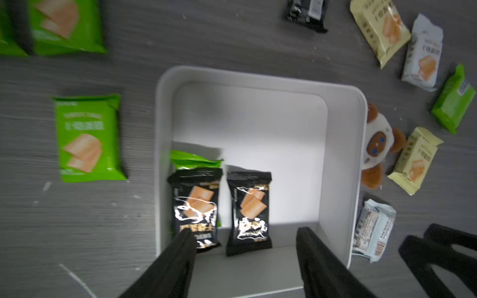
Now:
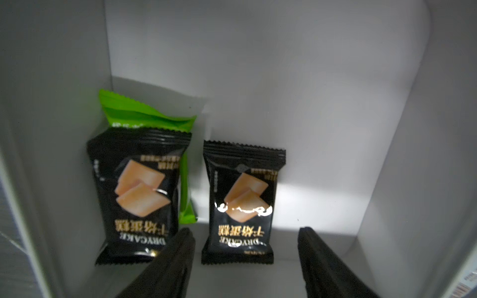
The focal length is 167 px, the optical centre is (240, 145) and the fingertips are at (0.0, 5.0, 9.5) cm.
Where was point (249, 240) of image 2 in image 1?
[257, 231]
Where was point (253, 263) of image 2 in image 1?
[259, 250]
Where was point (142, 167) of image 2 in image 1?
[201, 189]
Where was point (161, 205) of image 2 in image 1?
[209, 211]
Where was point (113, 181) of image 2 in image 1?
[183, 199]
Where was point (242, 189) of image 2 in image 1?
[250, 197]
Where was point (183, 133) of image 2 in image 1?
[218, 168]
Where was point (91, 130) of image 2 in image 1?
[165, 172]
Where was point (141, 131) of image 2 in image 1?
[195, 170]
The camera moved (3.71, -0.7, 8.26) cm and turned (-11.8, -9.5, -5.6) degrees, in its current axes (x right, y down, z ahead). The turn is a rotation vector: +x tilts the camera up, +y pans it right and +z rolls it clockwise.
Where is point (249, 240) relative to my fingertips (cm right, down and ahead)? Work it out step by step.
Same point in image 1: (257, 231)
Lens distortion: small
Without the rotation = (257, 231) rotated by (11.8, 9.5, 5.6) degrees = (277, 195)
Disparity in y = 195 - 240 = -45 px
Pixels from centre = 195 - 145 = 50 px
Depth = (focal length × move down - pixels from centre × move ahead) / disparity = (167 × (-0.7) - 50 × 8.26) / (-45) = (-116.9 - 413) / (-45) = -529.9 / (-45) = 11.8 cm
Right of the camera ≈ 0.7 cm
Down from the camera ≈ 6.3 cm
Offset = (right, down, depth) - fingertips = (0.7, 6.3, 11.8) - (0.0, 5.0, 9.5) = (0.7, 1.3, 2.3) cm
Would the fingertips close on that exact spot? no
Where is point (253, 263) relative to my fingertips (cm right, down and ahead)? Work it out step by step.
Same point in image 1: (259, 250)
Lens distortion: small
Without the rotation = (259, 250) rotated by (11.8, 9.5, 5.6) degrees = (276, 211)
Disparity in y = 211 - 263 = -52 px
Pixels from centre = 211 - 145 = 66 px
Depth = (focal length × move down - pixels from centre × move ahead) / disparity = (167 × (-0.7) - 66 × 8.26) / (-52) = (-116.9 - 545.16) / (-52) = -662.06 / (-52) = 12.7 cm
Right of the camera ≈ 1.0 cm
Down from the camera ≈ 8.5 cm
Offset = (right, down, depth) - fingertips = (1.0, 8.5, 12.7) - (0.0, 5.0, 9.5) = (1.0, 3.5, 3.2) cm
Would the fingertips close on that exact spot? no
